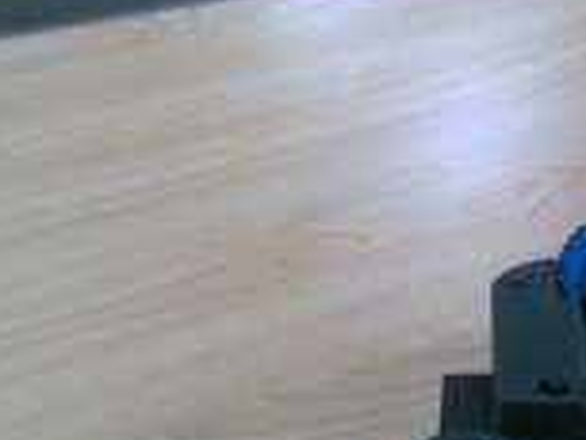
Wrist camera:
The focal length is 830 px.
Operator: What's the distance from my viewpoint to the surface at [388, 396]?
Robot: That's 24.7 centimetres.
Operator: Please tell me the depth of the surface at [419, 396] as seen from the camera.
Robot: That's 24.6 centimetres.
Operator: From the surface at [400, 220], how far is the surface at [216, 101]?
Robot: I'd say 10.6 centimetres.
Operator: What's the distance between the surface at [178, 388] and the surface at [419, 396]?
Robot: My estimate is 7.1 centimetres.
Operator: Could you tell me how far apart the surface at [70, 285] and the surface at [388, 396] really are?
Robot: Somewhere around 11.2 centimetres.
